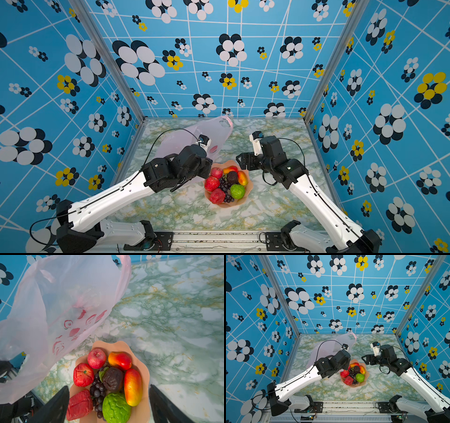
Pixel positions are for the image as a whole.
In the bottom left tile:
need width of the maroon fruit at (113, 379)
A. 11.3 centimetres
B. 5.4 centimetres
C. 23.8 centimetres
B.
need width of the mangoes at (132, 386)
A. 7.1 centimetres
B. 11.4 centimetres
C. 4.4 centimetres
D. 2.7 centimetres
C.
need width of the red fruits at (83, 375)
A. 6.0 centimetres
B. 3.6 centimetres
A.
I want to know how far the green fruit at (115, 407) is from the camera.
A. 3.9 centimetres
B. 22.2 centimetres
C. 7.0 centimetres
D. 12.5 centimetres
B.
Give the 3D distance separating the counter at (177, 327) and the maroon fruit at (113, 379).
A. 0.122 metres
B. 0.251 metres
B.
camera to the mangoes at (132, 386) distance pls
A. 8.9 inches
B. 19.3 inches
A.
